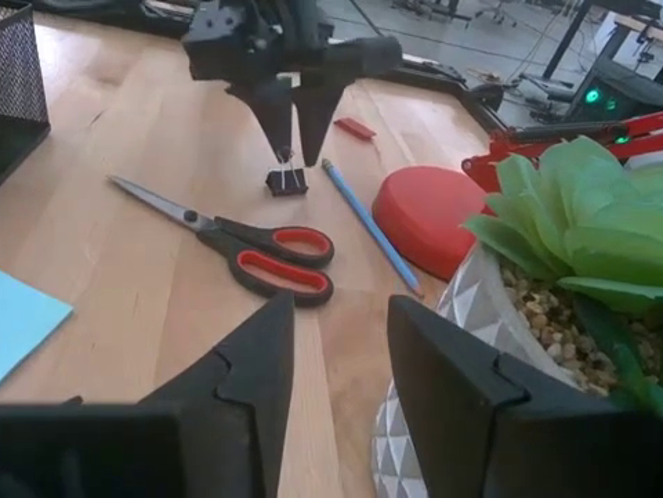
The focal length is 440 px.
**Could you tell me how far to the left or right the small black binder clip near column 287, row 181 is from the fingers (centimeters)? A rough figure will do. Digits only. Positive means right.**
-2

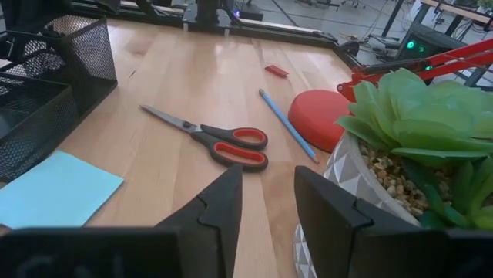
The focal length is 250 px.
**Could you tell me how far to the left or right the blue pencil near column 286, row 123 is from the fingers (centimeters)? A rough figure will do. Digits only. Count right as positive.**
5

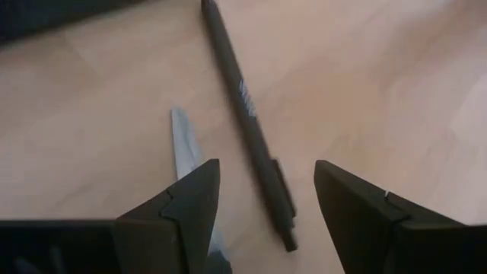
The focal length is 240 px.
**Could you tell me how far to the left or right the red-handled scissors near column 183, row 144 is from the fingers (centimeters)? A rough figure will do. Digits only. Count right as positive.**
-4

